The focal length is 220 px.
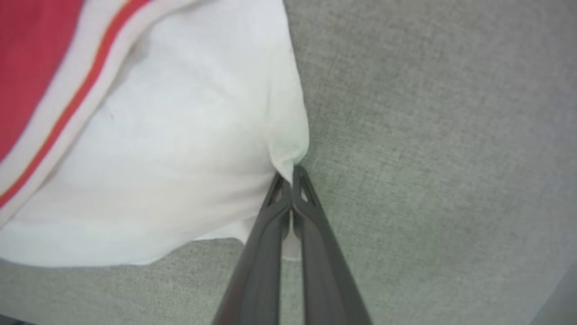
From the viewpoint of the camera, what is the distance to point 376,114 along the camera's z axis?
0.318 ft

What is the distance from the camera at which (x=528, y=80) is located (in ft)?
0.346

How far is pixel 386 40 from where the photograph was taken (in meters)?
0.093

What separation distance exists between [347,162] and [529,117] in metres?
0.105

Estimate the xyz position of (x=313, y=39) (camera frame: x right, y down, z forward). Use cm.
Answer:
(1.1, -5.0, 9.0)

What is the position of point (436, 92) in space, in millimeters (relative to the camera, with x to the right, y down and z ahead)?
(69, -32, 100)

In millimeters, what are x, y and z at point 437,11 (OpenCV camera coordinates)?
(66, -65, 93)

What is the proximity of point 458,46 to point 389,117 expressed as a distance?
0.047m

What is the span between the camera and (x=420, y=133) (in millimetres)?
102

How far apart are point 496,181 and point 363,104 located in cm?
9.0

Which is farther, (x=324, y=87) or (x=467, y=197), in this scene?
(x=467, y=197)

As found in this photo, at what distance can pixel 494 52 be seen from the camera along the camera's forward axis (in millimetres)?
101

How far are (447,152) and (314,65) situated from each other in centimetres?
7.9

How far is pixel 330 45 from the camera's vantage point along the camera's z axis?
91 mm

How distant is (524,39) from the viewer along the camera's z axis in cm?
10.2

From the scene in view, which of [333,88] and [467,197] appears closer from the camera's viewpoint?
[333,88]

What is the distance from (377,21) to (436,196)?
0.290 ft

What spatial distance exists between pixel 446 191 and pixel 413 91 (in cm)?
5.6

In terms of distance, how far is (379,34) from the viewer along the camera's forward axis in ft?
0.302

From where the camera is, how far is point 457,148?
0.108 m
